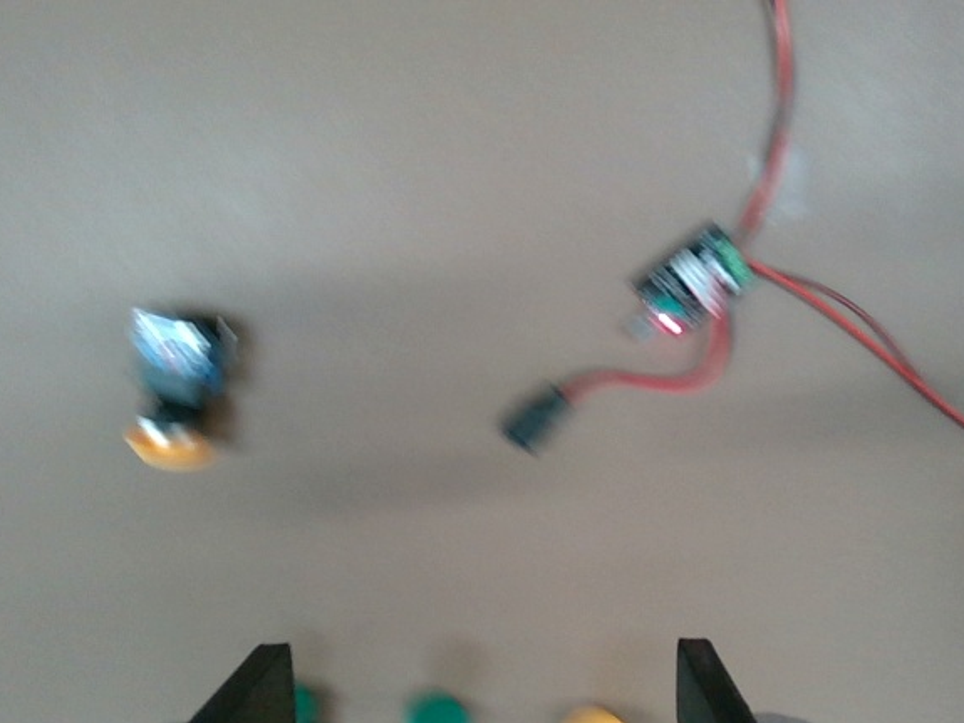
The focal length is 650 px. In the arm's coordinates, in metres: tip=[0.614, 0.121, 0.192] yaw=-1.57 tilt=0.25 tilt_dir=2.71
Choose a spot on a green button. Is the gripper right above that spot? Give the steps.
Green button: at (436, 722)
Where the gripper would land: (547, 417)
Gap right in the image: about -0.070 m
Gap up in the image: about -0.196 m
Image right, in the arm's axes = (cos(yaw), sin(yaw)) = (cos(-1.57), sin(-1.57)) = (0.001, -1.000)
Image up, in the arm's axes = (-sin(yaw), cos(yaw)) = (1.000, 0.001)
Move = gap right * image right + gap up * image up = -0.070 * (0.001, -1.000) + (-0.196) * (1.000, 0.001) = (-0.196, 0.070) m
Target = tip + move = (0.614, 0.121) + (-0.196, 0.070) = (0.418, 0.191) m
Length of the move = sqrt((-0.196)^2 + 0.070^2) = 0.208 m
Lined up (within 0.02 m)? 0.208 >= 0.02, so no
